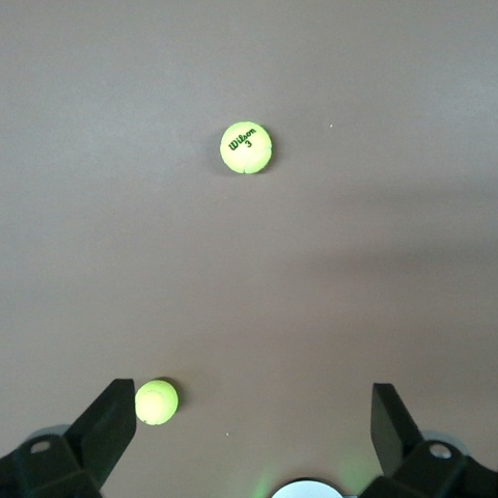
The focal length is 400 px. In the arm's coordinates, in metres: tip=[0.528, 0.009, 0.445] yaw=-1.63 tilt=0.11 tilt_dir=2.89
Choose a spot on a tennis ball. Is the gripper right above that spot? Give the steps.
Tennis ball: pixel (245, 142)
Going straight down, the gripper lands at: (278, 236)
Offset right in the image ≈ -0.038 m
Offset up in the image ≈ 0.133 m
Image right, in the arm's axes = (cos(yaw), sin(yaw)) = (cos(-1.63), sin(-1.63)) = (-0.059, -0.998)
Image up, in the arm's axes = (-sin(yaw), cos(yaw)) = (0.998, -0.059)
Move = offset right × image right + offset up × image up = -0.038 × (-0.059, -0.998) + 0.133 × (0.998, -0.059) = (0.135, 0.030) m
Target = tip + move = (0.528, 0.009) + (0.135, 0.030) = (0.663, 0.039) m
Length of the move = √(0.135² + 0.030²) = 0.138 m
Lined up (within 0.02 m)? 0.138 ≥ 0.02, so no
